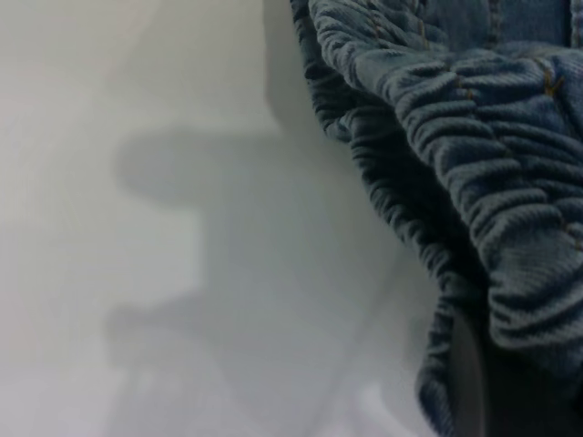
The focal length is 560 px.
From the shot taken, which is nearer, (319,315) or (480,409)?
(480,409)

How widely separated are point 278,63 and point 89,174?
89mm

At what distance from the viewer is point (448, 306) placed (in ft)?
0.413

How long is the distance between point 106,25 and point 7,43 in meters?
0.038

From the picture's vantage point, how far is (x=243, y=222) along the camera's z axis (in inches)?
9.16

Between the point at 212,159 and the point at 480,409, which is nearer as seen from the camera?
the point at 480,409

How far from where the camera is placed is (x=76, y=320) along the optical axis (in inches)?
8.84

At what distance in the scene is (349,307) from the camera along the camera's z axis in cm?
24.1

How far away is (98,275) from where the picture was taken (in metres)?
0.225

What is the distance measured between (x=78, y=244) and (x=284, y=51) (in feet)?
0.376

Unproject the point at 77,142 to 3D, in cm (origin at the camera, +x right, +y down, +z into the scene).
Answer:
(-8.7, -3.3, 22.2)

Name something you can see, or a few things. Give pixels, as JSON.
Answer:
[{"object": "ruched band", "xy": [474, 181]}]

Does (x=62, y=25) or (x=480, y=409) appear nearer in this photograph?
(x=480, y=409)

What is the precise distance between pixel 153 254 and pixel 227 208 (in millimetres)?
35

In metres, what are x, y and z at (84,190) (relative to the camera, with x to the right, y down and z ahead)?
(-0.085, -0.014, 0.223)

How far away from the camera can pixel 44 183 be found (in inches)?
8.69

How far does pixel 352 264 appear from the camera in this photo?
9.45 inches

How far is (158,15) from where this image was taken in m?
0.225
